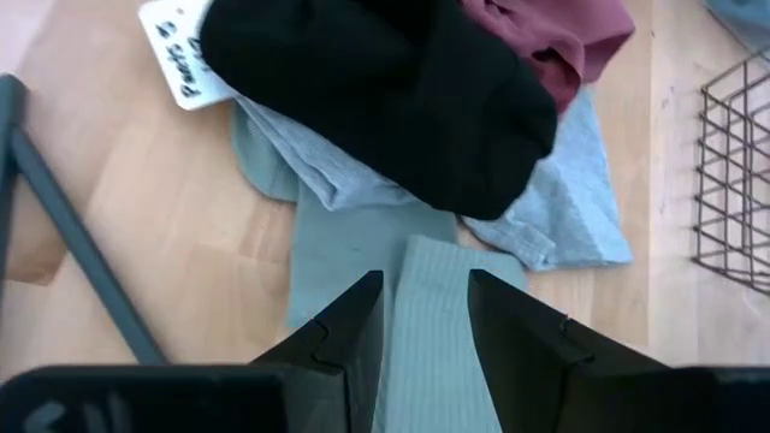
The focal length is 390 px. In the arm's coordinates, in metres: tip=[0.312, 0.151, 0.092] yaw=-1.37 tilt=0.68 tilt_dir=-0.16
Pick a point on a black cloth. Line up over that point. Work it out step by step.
Black cloth: at (383, 71)
Going straight down, the gripper lands at: (355, 303)
Error right in the image ~ -0.005 m (as if seen from straight overhead; perspective puts the point's pixel right of the landing spot)
Error up in the image ~ 0.085 m
Image right, in the arm's axes = (cos(yaw), sin(yaw)) = (cos(-1.37), sin(-1.37)) = (0.199, -0.980)
Image up, in the arm's axes = (-sin(yaw), cos(yaw)) = (0.980, 0.199)
Move = error right * image right + error up * image up = -0.005 * (0.199, -0.980) + 0.085 * (0.980, 0.199) = (0.082, 0.022) m
Target = tip + move = (0.312, 0.151) + (0.082, 0.022) = (0.394, 0.173) m
Length of the move = sqrt(0.082**2 + 0.022**2) = 0.085 m
Lined up before the move (within 0.02 m)? 0.085 >= 0.02, so no
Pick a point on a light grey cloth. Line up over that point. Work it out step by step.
Light grey cloth: at (557, 229)
Going straight down, the gripper lands at: (355, 303)
Error right in the image ~ 0.119 m
Error up in the image ~ 0.044 m
Image right, in the arm's axes = (cos(yaw), sin(yaw)) = (cos(-1.37), sin(-1.37)) = (0.199, -0.980)
Image up, in the arm's axes = (-sin(yaw), cos(yaw)) = (0.980, 0.199)
Move = error right * image right + error up * image up = 0.119 * (0.199, -0.980) + 0.044 * (0.980, 0.199) = (0.067, -0.108) m
Target = tip + move = (0.312, 0.151) + (0.067, -0.108) = (0.379, 0.043) m
Length of the move = sqrt(0.067**2 + (-0.108)**2) = 0.127 m
Lined up before the move (within 0.02 m)? 0.127 >= 0.02, so no
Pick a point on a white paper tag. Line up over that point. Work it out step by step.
White paper tag: at (170, 18)
Going straight down, the gripper lands at: (355, 303)
Error right in the image ~ -0.096 m
Error up in the image ~ 0.125 m
Image right, in the arm's axes = (cos(yaw), sin(yaw)) = (cos(-1.37), sin(-1.37)) = (0.199, -0.980)
Image up, in the arm's axes = (-sin(yaw), cos(yaw)) = (0.980, 0.199)
Move = error right * image right + error up * image up = -0.096 * (0.199, -0.980) + 0.125 * (0.980, 0.199) = (0.103, 0.119) m
Target = tip + move = (0.312, 0.151) + (0.103, 0.119) = (0.415, 0.270) m
Length of the move = sqrt(0.103**2 + 0.119**2) = 0.157 m
Lined up before the move (within 0.02 m)? 0.157 >= 0.02, so no
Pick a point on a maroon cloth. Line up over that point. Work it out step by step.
Maroon cloth: at (568, 34)
Going straight down, the gripper lands at: (355, 303)
Error right in the image ~ 0.091 m
Error up in the image ~ 0.128 m
Image right, in the arm's axes = (cos(yaw), sin(yaw)) = (cos(-1.37), sin(-1.37)) = (0.199, -0.980)
Image up, in the arm's axes = (-sin(yaw), cos(yaw)) = (0.980, 0.199)
Move = error right * image right + error up * image up = 0.091 * (0.199, -0.980) + 0.128 * (0.980, 0.199) = (0.144, -0.064) m
Target = tip + move = (0.312, 0.151) + (0.144, -0.064) = (0.456, 0.087) m
Length of the move = sqrt(0.144**2 + (-0.064)**2) = 0.158 m
Lined up before the move (within 0.02 m)? 0.158 >= 0.02, so no
